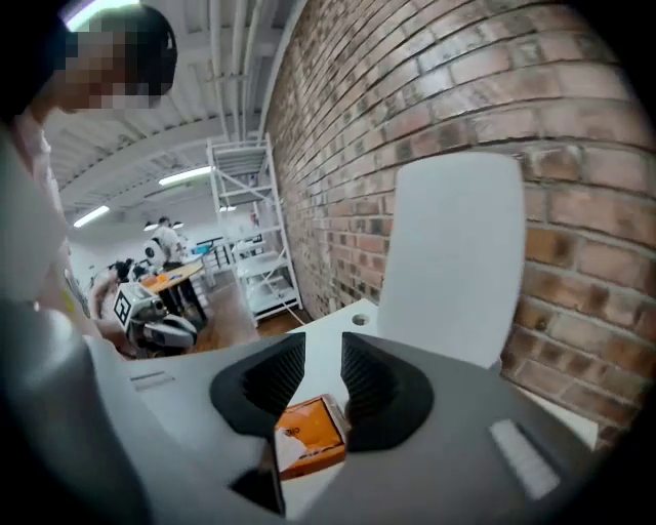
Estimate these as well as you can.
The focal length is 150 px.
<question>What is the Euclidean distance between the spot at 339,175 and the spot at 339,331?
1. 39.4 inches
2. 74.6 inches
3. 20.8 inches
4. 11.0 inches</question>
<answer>3</answer>
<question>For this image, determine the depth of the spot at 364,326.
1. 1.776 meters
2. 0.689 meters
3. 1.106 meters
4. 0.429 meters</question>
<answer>4</answer>
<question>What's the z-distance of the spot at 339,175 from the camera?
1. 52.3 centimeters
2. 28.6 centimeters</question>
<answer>1</answer>
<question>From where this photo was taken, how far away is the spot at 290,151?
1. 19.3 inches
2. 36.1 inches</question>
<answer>2</answer>
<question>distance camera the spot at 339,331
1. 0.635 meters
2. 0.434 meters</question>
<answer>2</answer>
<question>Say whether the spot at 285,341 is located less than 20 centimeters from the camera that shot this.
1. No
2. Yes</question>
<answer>2</answer>
